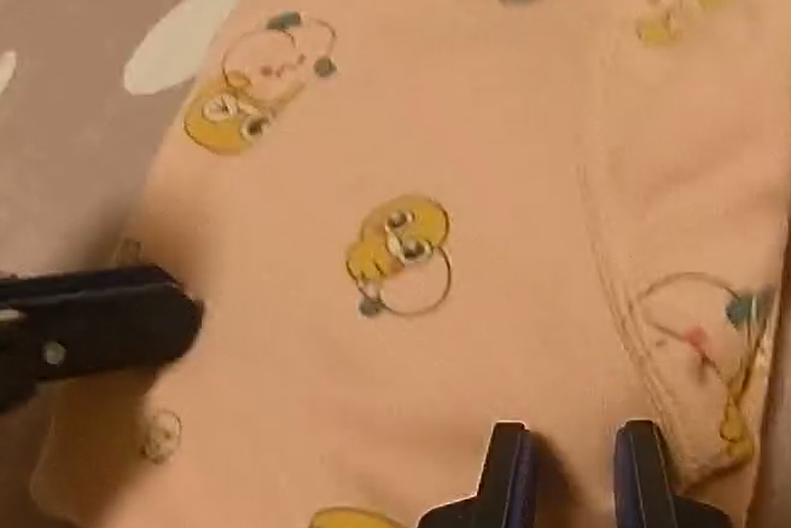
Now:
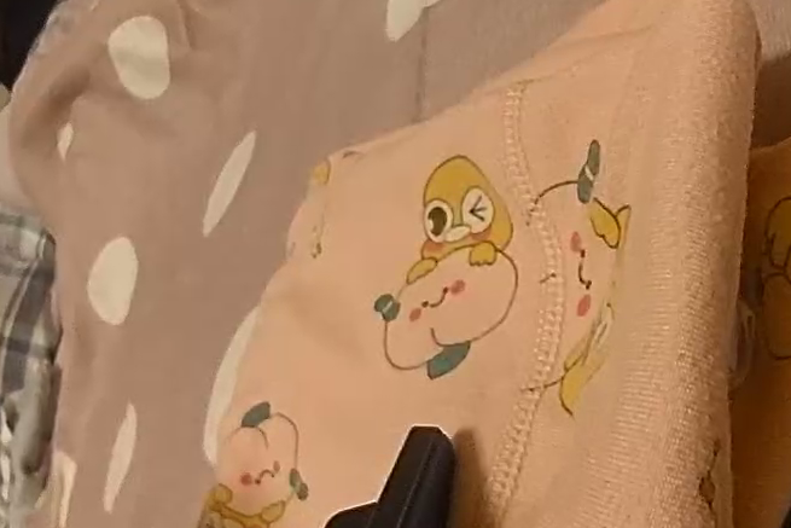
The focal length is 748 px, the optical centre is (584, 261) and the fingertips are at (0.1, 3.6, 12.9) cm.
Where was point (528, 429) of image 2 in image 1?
[607, 50]
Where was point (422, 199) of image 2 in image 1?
out of view
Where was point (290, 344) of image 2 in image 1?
out of view
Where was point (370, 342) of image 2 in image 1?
out of view
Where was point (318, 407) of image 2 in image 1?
[363, 18]
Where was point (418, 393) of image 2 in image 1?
[485, 14]
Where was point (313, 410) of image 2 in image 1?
[356, 19]
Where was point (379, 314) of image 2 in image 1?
out of view
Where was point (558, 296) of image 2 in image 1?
out of view
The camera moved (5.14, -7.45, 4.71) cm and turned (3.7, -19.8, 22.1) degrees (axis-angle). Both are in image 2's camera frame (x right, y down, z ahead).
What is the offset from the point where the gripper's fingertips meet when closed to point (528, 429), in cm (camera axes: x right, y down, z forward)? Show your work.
Same point in image 1: (607, 50)
Lens distortion: small
Without the rotation = (607, 50) rotated by (-3.7, 19.8, -22.1) degrees = (792, 47)
Shift in y = 47 - 429 = -382 px
Pixels from centre = 47 - 261 = -214 px
Depth = (focal length * move down - pixels from centre * move ahead) / shift = (748 * (-7.45) - (-214) * 4.71) / (-382) = (-5572.6 - (-1007.94)) / (-382) = -4564.66 / (-382) = 11.9 cm
Right of the camera = (x - centre x) * depth / focal length = (528 - 584) * 11.9 / 748 = -0.9 cm
Down from the camera = (y - centre y) * depth / focal length = (429 - 261) * 11.9 / 748 = 2.7 cm
Offset = (right, down, depth) - fingertips = (-0.9, 2.7, 11.9) - (0.1, 3.6, 12.9) = (-1.0, -0.9, -1.0) cm
Between the fingers? maybe
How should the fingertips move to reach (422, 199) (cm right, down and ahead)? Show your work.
Same point in image 1: out of view, so can't triangulate
Depth by eye ~ 16.6 cm
Right of the camera = (x - centre x) * depth / focal length = (422 - 584) * 16.6 / 748 = -3.6 cm
Down from the camera = (y - centre y) * depth / focal length = (199 - 261) * 16.6 / 748 = -1.4 cm
Offset = (right, down, depth) - fingertips = (-3.6, -1.4, 16.6) - (0.1, 3.6, 12.9) = (-3.7, -5.0, 3.7) cm
Between the fingers? no
